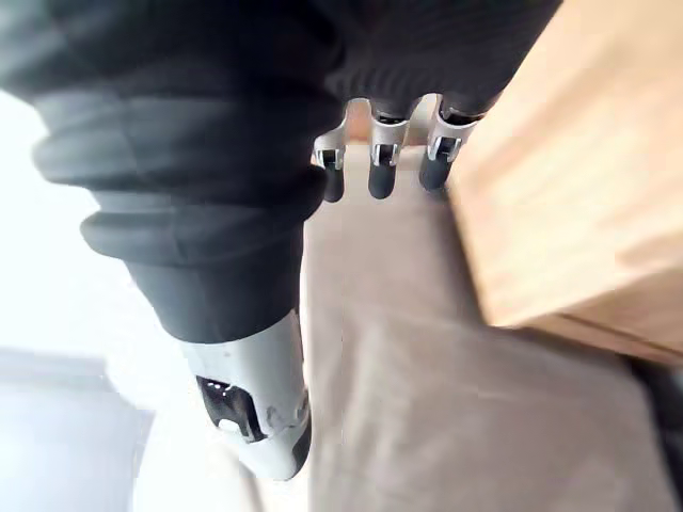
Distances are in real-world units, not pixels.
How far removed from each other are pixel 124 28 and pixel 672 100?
325 mm

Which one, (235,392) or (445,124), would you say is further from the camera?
(445,124)

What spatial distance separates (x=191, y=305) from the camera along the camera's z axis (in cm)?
6.2

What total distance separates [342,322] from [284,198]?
0.351 meters

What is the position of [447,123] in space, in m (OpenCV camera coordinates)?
(0.048, -0.061, 0.135)

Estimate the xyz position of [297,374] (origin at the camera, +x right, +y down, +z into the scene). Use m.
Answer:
(-0.009, 0.027, 0.080)

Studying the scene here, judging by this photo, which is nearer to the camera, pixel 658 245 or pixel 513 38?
pixel 513 38

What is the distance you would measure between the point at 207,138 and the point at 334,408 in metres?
0.337

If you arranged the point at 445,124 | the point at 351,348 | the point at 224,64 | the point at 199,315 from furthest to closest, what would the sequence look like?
the point at 351,348 > the point at 445,124 > the point at 199,315 > the point at 224,64

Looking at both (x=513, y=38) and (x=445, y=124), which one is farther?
(x=445, y=124)

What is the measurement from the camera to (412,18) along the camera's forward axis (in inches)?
2.49

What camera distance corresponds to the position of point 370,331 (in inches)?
15.84

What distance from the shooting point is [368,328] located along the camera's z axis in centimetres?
40.4

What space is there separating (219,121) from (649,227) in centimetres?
29.5

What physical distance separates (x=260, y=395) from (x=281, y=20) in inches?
2.76

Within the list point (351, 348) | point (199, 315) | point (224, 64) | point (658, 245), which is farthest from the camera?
point (351, 348)

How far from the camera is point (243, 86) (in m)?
0.045

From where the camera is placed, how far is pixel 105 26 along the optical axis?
0.040 meters

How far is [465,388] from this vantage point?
396mm

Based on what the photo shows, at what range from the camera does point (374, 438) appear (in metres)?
0.331

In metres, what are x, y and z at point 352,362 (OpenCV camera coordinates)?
(0.022, 0.110, 0.374)

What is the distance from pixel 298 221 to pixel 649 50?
32.8 cm

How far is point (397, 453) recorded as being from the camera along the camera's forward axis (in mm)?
329
